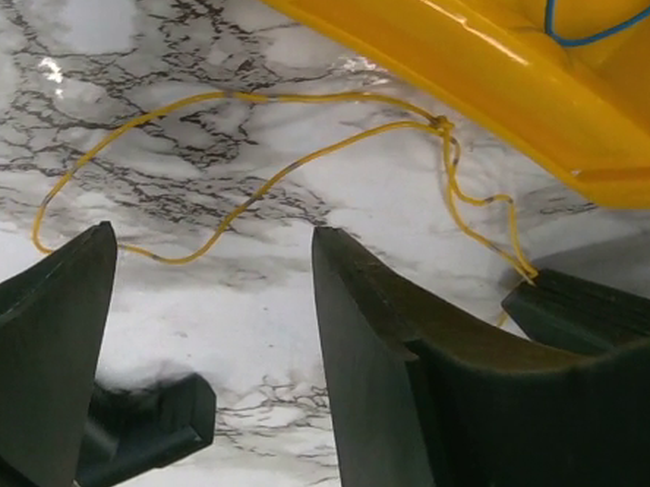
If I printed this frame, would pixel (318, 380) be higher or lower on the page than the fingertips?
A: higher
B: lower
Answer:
B
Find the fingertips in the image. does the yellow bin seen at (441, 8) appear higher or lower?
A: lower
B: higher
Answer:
B
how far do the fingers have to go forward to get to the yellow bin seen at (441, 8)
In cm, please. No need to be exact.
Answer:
1 cm
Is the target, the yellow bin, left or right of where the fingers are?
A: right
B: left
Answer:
A
